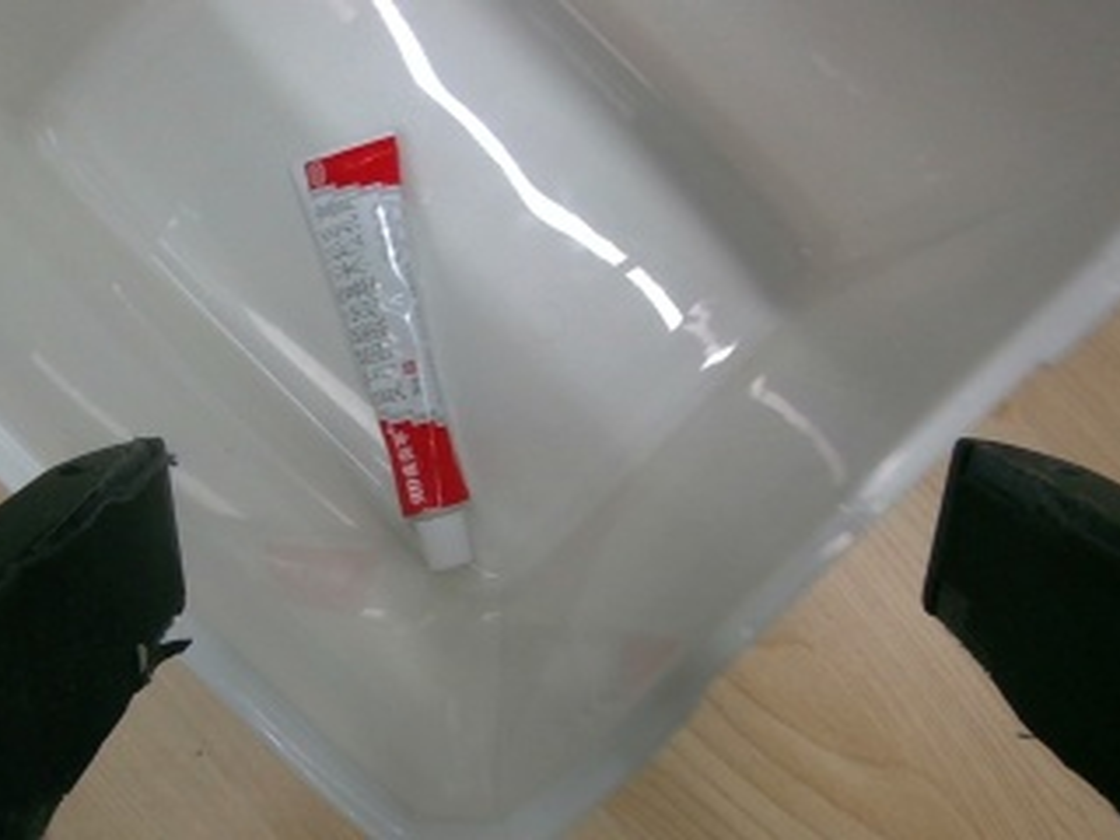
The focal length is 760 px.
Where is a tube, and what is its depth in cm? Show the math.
Pixel: (386, 351)
Opposite edges: (346, 147), (431, 566)
Size in the image = sqrt((431 - 346)**2 + (566 - 147)**2) = 428 px
True size ~ 13.4 cm
Depth = focal length * true size / size in the image = 760 * 13.4 / 428 = 23.8 cm
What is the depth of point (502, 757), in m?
0.145
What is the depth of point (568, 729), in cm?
13.2
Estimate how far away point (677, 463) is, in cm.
21.5
